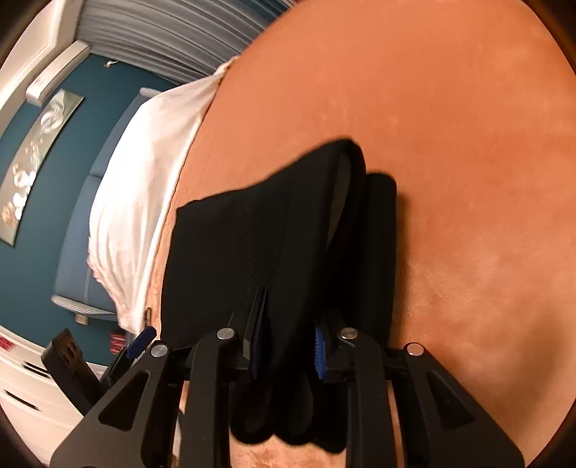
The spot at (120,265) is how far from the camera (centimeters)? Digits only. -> 75.9
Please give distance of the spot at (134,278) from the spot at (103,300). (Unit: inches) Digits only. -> 27.4
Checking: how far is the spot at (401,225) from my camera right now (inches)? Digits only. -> 5.2
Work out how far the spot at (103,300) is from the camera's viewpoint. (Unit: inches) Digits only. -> 41.1
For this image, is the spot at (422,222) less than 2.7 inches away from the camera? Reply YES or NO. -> NO.
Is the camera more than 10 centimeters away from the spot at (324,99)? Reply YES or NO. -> YES.
